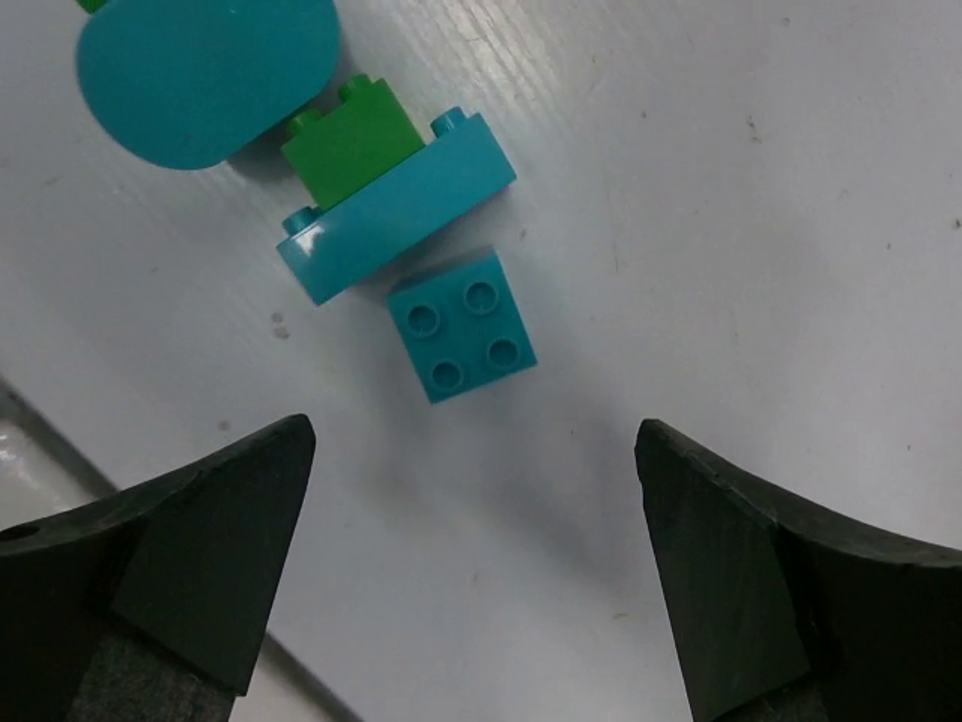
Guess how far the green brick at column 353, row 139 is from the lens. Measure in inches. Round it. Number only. 6
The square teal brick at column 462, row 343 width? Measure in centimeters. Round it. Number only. 3
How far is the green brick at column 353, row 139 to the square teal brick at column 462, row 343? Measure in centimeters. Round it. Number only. 6
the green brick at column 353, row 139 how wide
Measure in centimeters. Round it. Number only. 2
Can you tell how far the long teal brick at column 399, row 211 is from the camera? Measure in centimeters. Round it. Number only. 15
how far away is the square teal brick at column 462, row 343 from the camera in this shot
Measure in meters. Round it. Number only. 0.15
